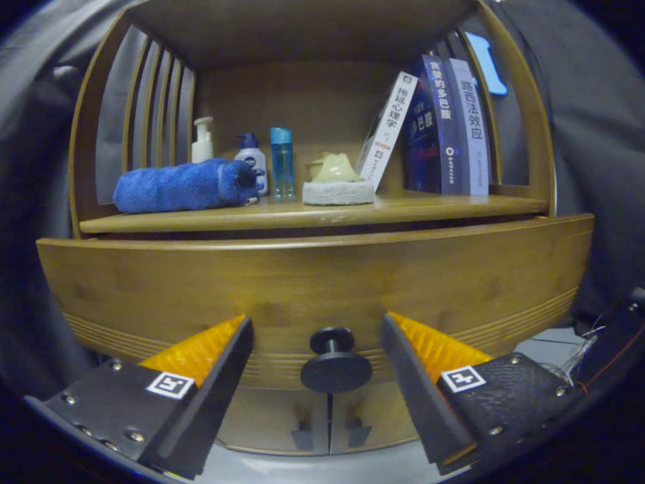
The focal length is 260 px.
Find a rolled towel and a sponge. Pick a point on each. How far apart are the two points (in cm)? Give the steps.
Rolled towel: pixel (177, 186), depth: about 24.1 cm
Sponge: pixel (338, 191), depth: about 23.0 cm
Gap across the image: about 16.8 cm
Depth gap = 24.1 - 23.0 = 1.1 cm
Straight-line distance = sqrt(gap across the image^2 + depth gap^2) = sqrt(16.8^2 + 1.1^2) = 16.8 cm
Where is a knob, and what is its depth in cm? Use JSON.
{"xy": [334, 360], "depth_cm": 11.9}
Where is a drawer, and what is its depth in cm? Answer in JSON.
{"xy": [310, 284], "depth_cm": 14.8}
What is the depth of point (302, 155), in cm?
52.6
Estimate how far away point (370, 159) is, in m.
0.38
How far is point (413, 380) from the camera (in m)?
0.08
